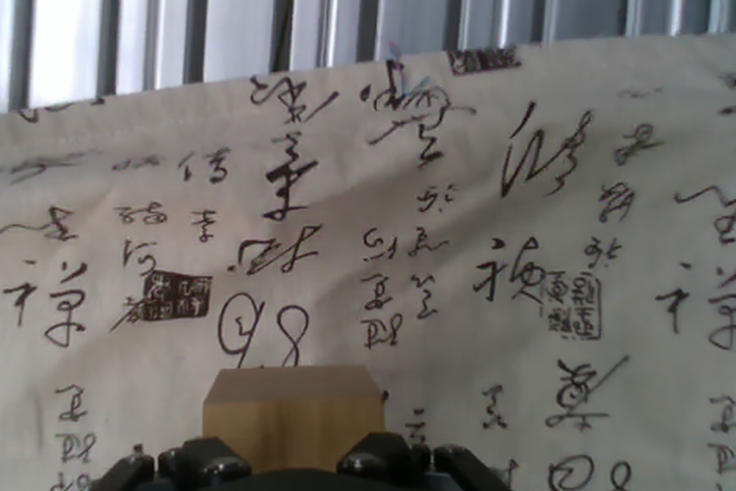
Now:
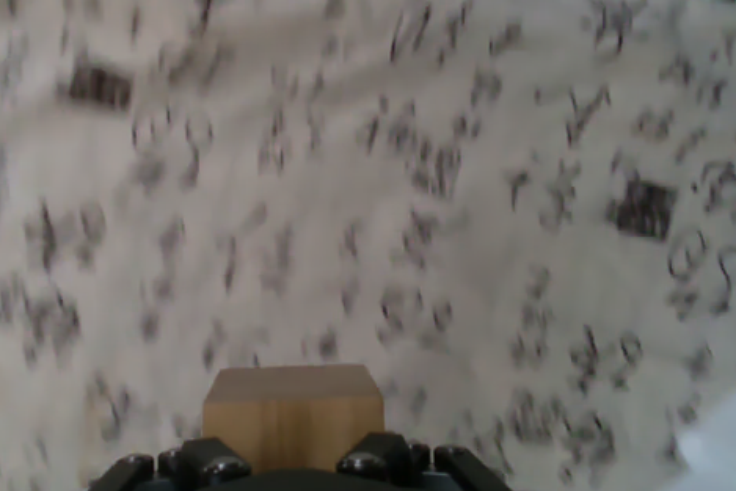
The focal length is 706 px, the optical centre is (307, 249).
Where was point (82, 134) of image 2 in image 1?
[162, 347]
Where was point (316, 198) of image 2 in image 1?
[441, 365]
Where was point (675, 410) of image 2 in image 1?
out of view
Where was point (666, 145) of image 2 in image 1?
out of view
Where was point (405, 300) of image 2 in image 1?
[570, 463]
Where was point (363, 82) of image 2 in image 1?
[472, 225]
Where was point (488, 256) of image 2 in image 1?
[657, 392]
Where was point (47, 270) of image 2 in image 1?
out of view
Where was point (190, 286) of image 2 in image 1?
out of view
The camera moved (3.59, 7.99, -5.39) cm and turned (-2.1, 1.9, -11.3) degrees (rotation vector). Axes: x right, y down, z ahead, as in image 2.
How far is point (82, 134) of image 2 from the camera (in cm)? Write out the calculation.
Match in image 1: (162, 347)
Lens distortion: small
Corrected for the turn = (162, 347) rotated by (2.1, -1.9, 11.3) degrees = (124, 289)
Shift in y = 289 − 134 = 155 px
Pixels from centre = 289 − 249 = 40 px
Depth = (focal length × move down − pixels from centre × move ahead) ÷ shift = (706 × 7.99 − 40 × (-5.39)) ÷ 155 = (5640.94 − (-215.6)) ÷ 155 = 5856.54 ÷ 155 = 37.8 cm
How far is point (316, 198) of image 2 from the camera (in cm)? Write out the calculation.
Match in image 1: (441, 365)
Lens distortion: small
Corrected for the turn = (441, 365) rotated by (2.1, -1.9, 11.3) degrees = (394, 360)
Shift in y = 360 − 198 = 162 px
Pixels from centre = 360 − 249 = 111 px
Depth = (focal length × move down − pixels from centre × move ahead) ÷ shift = (706 × 7.99 − 111 × (-5.39)) ÷ 162 = (5640.94 − (-598.29)) ÷ 162 = 6239.23 ÷ 162 = 38.5 cm
